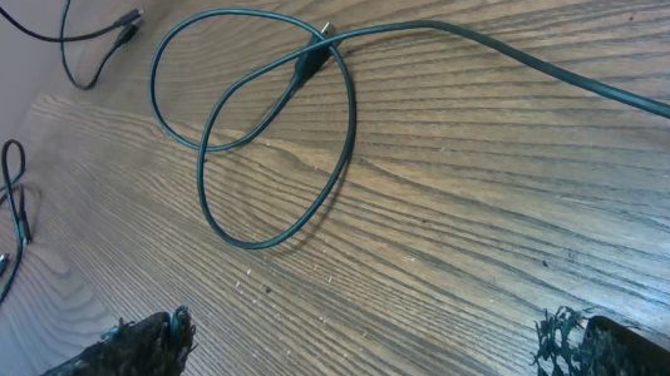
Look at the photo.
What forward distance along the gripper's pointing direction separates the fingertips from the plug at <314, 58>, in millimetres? 214 millimetres
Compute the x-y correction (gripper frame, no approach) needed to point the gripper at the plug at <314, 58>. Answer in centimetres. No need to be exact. 5 centimetres to the left, 4 centimetres up
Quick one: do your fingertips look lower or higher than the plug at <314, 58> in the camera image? lower
